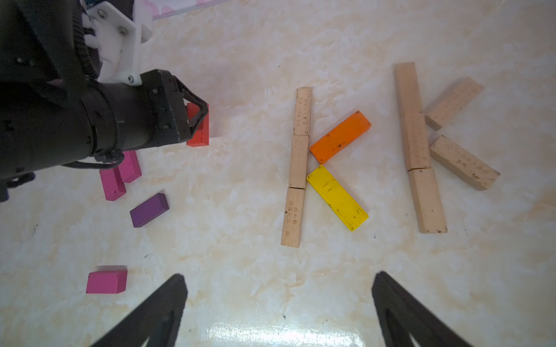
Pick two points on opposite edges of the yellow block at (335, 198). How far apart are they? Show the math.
Physical size: about 2.9 cm
Opposite edges: (329, 205), (345, 190)
Apparent size = sqrt((345 - 329)^2 + (205 - 190)^2) = 22 px
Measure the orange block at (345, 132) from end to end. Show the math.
Physical size: about 9.0 cm
Opposite edges: (314, 156), (365, 117)
Apparent size = sqrt((365 - 314)^2 + (156 - 117)^2) = 64 px
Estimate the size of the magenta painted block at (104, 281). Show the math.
Physical size: about 6.4 cm
Opposite edges: (87, 281), (126, 281)
Apparent size = 126 - 87 = 39 px
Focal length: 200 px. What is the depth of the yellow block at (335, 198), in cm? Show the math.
Distance = focal length * physical size / apparent size = 200 * 2.9 / 22 = 26.4 cm
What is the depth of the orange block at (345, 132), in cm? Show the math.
Distance = focal length * physical size / apparent size = 200 * 9.0 / 64 = 28.1 cm
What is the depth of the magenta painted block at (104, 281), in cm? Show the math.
Distance = focal length * physical size / apparent size = 200 * 6.4 / 39 = 32.8 cm
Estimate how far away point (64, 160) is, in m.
0.14
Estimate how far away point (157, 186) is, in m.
0.35
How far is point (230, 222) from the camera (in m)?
0.30
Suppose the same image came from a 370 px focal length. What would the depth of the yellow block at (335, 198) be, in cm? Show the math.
Distance = focal length * physical size / apparent size = 370 * 2.9 / 22 = 48.8 cm
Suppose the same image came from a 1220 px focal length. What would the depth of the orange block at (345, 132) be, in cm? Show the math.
Distance = focal length * physical size / apparent size = 1220 * 9.0 / 64 = 171.6 cm
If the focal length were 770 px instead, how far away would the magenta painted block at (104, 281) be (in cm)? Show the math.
Distance = focal length * physical size / apparent size = 770 * 6.4 / 39 = 126.4 cm
